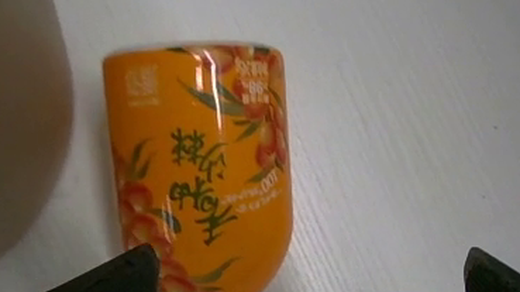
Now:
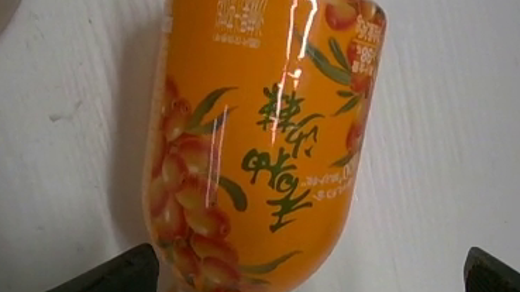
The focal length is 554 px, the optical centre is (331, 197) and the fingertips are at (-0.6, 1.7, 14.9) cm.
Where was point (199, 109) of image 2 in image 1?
[131, 161]
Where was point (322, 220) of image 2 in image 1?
[256, 228]
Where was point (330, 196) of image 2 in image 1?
[253, 207]
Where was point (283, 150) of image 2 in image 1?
[199, 178]
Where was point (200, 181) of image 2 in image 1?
[145, 216]
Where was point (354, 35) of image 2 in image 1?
[236, 75]
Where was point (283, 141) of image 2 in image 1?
[197, 171]
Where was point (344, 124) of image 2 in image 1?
[250, 147]
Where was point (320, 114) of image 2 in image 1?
[223, 143]
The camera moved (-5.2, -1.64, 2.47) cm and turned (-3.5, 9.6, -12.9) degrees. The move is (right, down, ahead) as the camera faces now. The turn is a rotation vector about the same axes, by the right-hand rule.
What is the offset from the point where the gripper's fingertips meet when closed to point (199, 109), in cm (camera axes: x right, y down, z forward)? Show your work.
In image 1: (131, 161)
Lens distortion: small
With the camera's turn undone = (131, 161) rotated by (3.5, -9.6, 12.9) degrees = (35, 64)
Shift in x = 35 - 199 = -164 px
Pixels from centre = 35 - 331 = -296 px
Depth = (focal length * move right - pixels from centre * move ahead) / shift = (554 * (-5.2) - (-296) * 2.47) / (-164) = (-2880.8 - (-731.12)) / (-164) = -2149.68 / (-164) = 13.1 cm
Right of the camera = (x - centre x) * depth / focal length = (199 - 331) * 13.1 / 554 = -3.1 cm
Down from the camera = (y - centre y) * depth / focal length = (109 - 197) * 13.1 / 554 = -2.1 cm
From the fingertips = (right, down, depth) - fingertips = (-3.1, -2.1, 13.1) - (-0.6, 1.7, 14.9) = (-2.5, -3.8, -1.8) cm
Is that point where the fingertips would close? no
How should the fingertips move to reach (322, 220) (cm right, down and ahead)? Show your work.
In image 1: (256, 228)
Lens distortion: small
With the camera's turn undone = (256, 228) rotated by (3.5, -9.6, 12.9) degrees = (158, 166)
Shift in x = 158 - 322 = -164 px
Pixels from centre = 158 - 331 = -173 px
Depth = (focal length * move right - pixels from centre * move ahead) / shift = (554 * (-5.2) - (-173) * 2.47) / (-164) = (-2880.8 - (-427.31)) / (-164) = -2453.49 / (-164) = 15.0 cm
Right of the camera = (x - centre x) * depth / focal length = (322 - 331) * 15.0 / 554 = -0.2 cm
Down from the camera = (y - centre y) * depth / focal length = (220 - 197) * 15.0 / 554 = 0.6 cm
From the fingertips = (right, down, depth) - fingertips = (-0.2, 0.6, 15.0) - (-0.6, 1.7, 14.9) = (0.4, -1.1, 0.1) cm
Is that point where the fingertips would close? maybe
